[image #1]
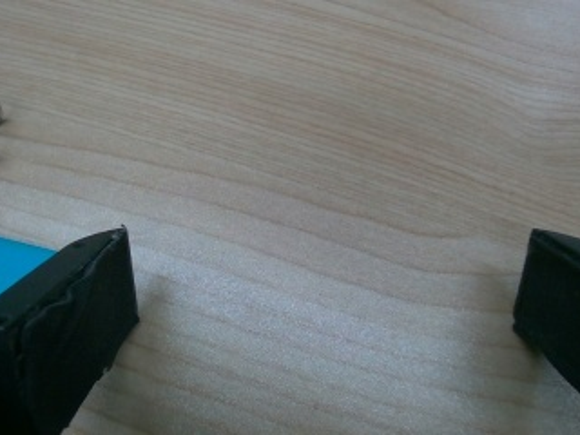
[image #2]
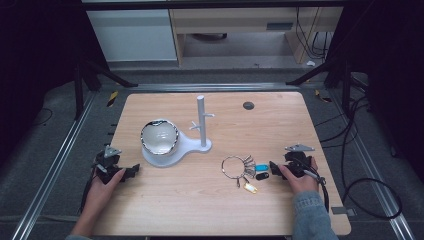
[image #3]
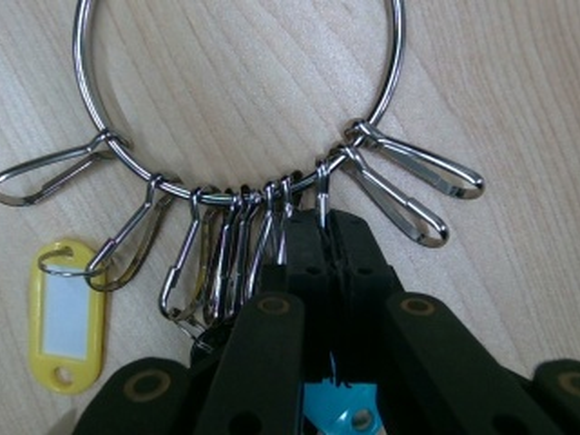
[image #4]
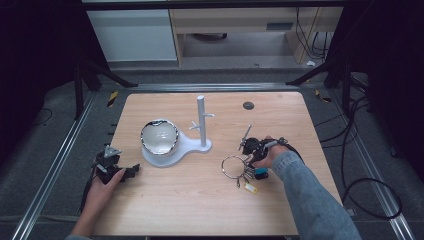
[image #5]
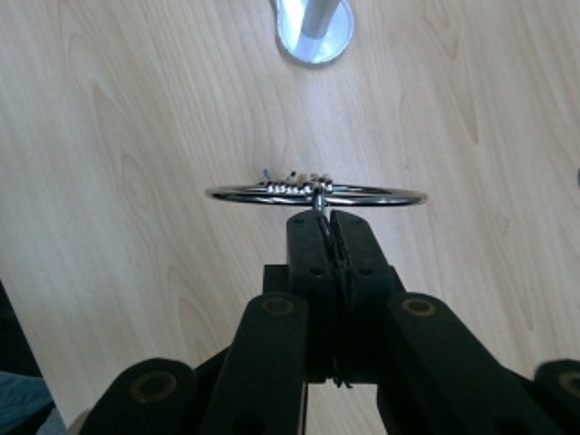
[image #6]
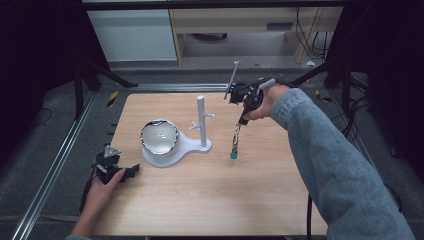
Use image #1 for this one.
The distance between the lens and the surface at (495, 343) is 9.5 cm.
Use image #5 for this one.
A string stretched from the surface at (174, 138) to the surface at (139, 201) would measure 5.9 cm.
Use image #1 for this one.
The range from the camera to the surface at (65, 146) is 11.9 cm.
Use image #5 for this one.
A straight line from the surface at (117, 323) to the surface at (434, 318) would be 31.6 cm long.
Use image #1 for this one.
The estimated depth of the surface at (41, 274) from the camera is 6.4 cm.
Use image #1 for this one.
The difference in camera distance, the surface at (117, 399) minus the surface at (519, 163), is -3.2 cm.
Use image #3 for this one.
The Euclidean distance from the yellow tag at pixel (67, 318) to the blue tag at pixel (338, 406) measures 8.0 cm.
